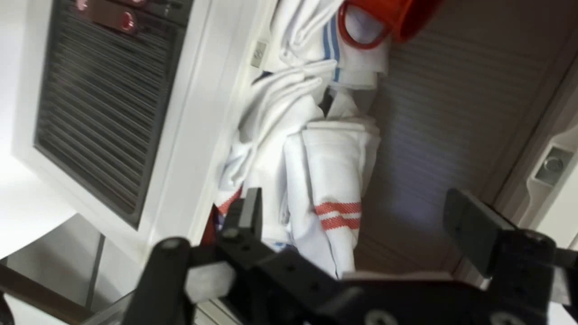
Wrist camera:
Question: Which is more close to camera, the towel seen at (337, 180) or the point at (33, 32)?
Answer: The towel seen at (337, 180) sits closer.

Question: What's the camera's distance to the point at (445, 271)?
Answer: 44.2 cm.

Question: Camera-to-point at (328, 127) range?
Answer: About 30.0 cm.

